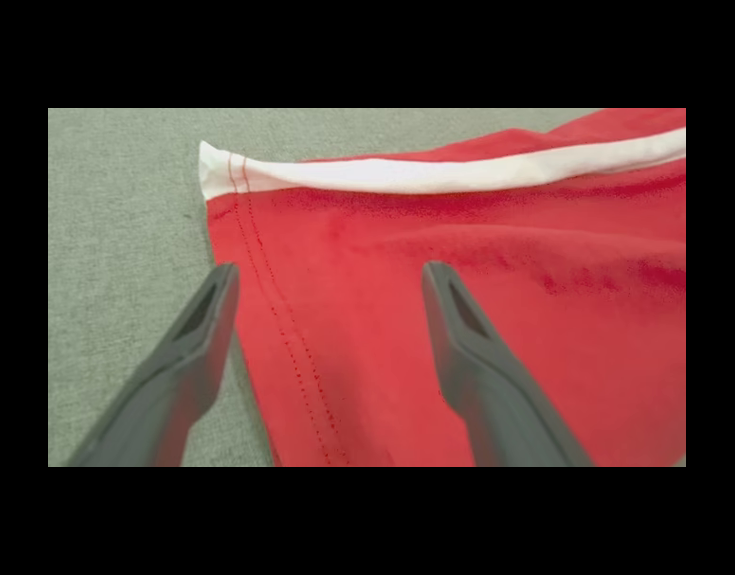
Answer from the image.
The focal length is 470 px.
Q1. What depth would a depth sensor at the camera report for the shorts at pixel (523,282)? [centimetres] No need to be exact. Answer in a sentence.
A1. The picture puts the shorts at pixel (523,282) at a depth of 18 cm.

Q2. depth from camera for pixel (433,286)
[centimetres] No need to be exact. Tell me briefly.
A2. Pixel (433,286) sits 10 cm from the camera.

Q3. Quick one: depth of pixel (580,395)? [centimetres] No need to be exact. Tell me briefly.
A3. The depth of pixel (580,395) is 16 cm.

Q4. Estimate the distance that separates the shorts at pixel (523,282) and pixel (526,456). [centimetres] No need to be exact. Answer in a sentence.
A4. The 3D distance between the shorts at pixel (523,282) and pixel (526,456) comes to 12 cm.

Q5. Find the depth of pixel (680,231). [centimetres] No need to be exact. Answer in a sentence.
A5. Relative to the camera, pixel (680,231) sits at a depth of 21 cm.

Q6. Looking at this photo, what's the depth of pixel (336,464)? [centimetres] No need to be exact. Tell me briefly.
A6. The depth at pixel (336,464) is 13 cm.

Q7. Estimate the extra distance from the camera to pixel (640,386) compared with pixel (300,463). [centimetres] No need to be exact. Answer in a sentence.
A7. Measured from the camera, pixel (640,386) sits behind pixel (300,463) by 4 cm.

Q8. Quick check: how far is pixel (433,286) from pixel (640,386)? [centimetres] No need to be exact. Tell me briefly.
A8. Pixel (433,286) and pixel (640,386) are 11 cm apart.

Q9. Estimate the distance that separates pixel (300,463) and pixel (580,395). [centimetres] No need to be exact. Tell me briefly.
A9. Pixel (300,463) and pixel (580,395) are 9 cm apart.

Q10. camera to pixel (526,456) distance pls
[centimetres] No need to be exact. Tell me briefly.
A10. Along the camera's viewing axis, pixel (526,456) is 7 cm out.

